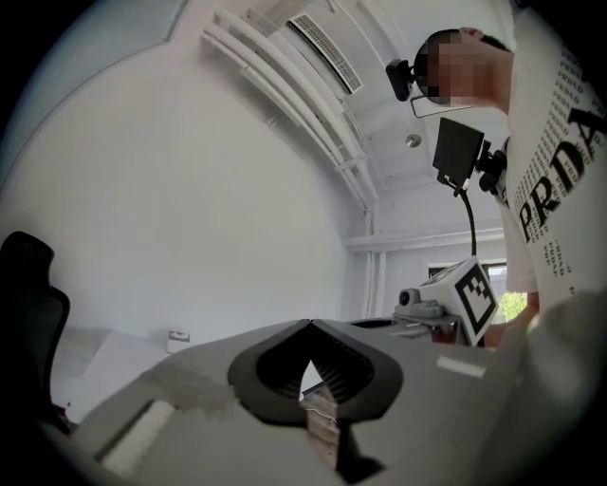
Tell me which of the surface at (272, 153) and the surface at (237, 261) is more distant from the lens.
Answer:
surface at (272, 153)
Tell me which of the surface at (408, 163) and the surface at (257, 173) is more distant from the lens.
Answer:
surface at (408, 163)
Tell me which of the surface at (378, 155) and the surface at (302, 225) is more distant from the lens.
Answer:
surface at (378, 155)
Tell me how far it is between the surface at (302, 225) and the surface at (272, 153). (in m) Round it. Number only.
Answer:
0.8
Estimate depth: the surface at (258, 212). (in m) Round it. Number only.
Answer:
1.2
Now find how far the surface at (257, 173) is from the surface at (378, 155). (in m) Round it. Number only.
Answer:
2.1
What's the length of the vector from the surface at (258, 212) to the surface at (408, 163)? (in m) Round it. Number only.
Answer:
2.6
